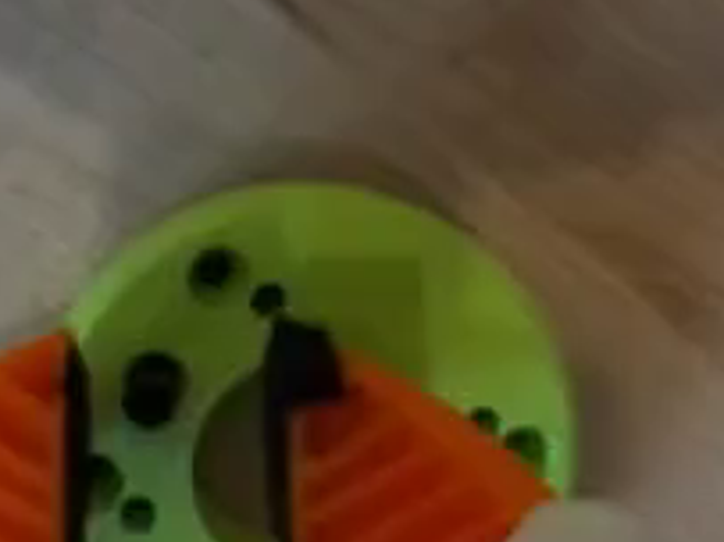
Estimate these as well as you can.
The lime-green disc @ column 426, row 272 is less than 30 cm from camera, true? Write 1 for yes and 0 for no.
1
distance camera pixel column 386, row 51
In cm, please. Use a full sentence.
From the viewpoint of this photo, pixel column 386, row 51 is 22.9 cm away.
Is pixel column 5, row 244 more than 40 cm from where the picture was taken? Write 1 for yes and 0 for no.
0
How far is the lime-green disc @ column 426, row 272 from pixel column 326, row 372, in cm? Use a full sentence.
Between the lime-green disc @ column 426, row 272 and pixel column 326, row 372, the distance is 4.0 cm.
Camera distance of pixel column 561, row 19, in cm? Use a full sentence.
The camera sees pixel column 561, row 19 at a depth of 23.4 cm.
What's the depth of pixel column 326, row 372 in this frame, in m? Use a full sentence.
Pixel column 326, row 372 appears at a camera distance of 0.187 m.
